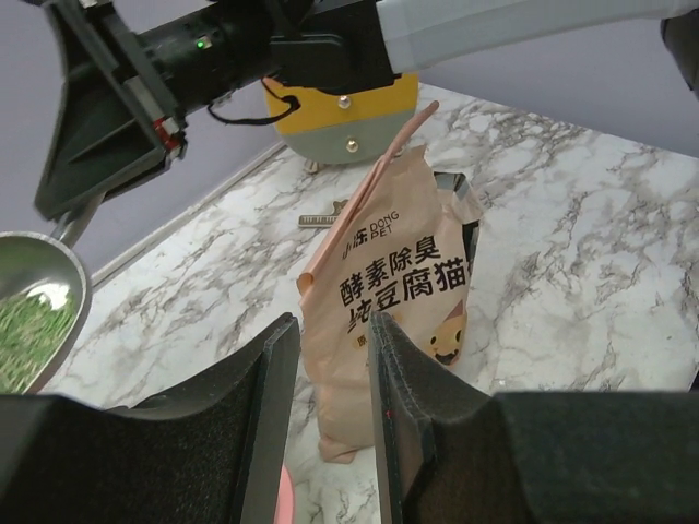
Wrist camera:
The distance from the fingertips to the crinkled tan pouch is 212 millimetres.
